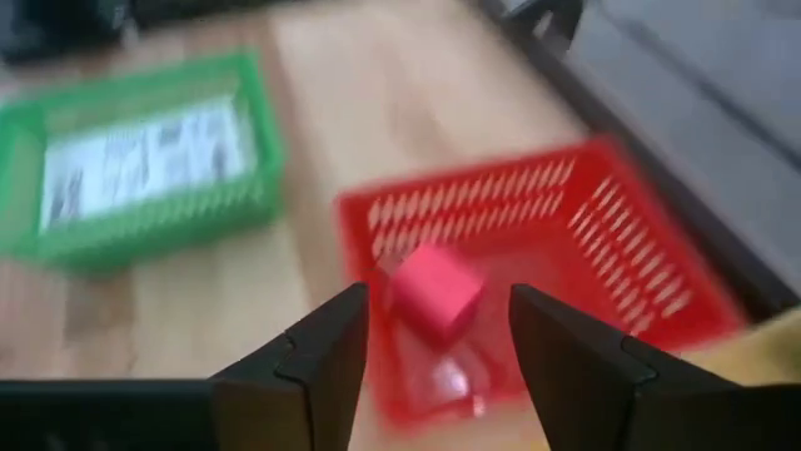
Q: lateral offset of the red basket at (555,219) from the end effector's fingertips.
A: 8.3 cm to the right.
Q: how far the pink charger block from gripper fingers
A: 9.2 cm.
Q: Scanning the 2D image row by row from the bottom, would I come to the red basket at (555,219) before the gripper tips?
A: No.
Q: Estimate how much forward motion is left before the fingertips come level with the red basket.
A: 14.0 cm.
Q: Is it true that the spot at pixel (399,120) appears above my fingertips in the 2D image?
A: Yes.
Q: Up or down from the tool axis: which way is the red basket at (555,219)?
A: Down.
